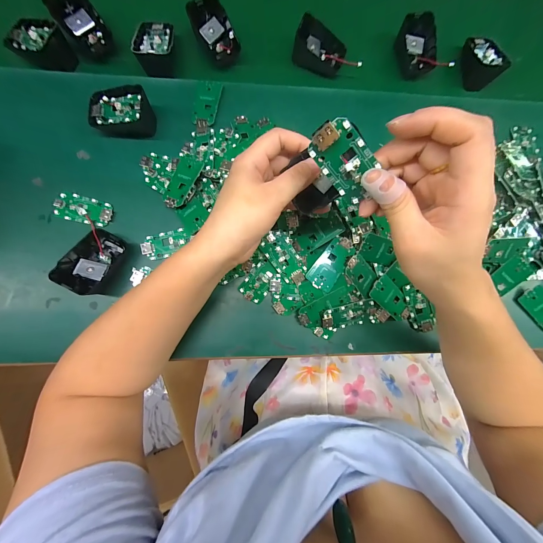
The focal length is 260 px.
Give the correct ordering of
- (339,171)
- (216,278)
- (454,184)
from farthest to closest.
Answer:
1. (216,278)
2. (339,171)
3. (454,184)

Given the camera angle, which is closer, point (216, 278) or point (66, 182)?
point (216, 278)

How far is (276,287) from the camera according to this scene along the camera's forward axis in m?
0.298

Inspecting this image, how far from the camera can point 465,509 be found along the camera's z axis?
0.480 feet

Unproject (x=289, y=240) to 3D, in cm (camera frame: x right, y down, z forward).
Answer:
(2.1, -3.5, 29.4)

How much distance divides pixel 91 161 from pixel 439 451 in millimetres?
459

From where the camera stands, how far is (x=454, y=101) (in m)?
0.358

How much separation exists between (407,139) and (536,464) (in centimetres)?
27.5

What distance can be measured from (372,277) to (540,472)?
203mm

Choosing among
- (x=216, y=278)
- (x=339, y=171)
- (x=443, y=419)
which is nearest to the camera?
(x=339, y=171)

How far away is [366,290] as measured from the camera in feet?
0.974

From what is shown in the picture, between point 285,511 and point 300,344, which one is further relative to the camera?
point 300,344

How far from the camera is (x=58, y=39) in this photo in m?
0.299

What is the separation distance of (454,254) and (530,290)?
0.923 feet

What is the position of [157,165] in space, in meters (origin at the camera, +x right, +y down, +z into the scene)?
(-0.138, -0.129, 0.311)

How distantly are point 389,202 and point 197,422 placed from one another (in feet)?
1.534

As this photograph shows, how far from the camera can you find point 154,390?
2.608ft

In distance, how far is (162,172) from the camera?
0.309m

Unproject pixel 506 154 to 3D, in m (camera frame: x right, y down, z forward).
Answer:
(0.312, -0.156, 0.340)

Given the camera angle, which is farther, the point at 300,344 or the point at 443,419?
the point at 443,419

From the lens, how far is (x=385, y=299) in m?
0.303

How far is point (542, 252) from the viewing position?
1.048ft

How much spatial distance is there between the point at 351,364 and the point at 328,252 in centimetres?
17.3
